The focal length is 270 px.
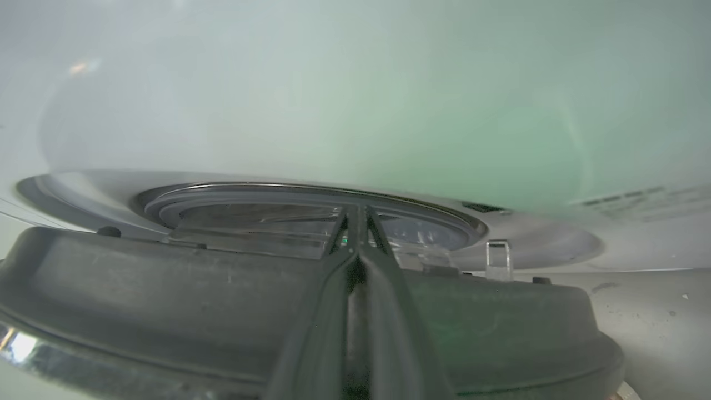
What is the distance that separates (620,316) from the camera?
0.418 m
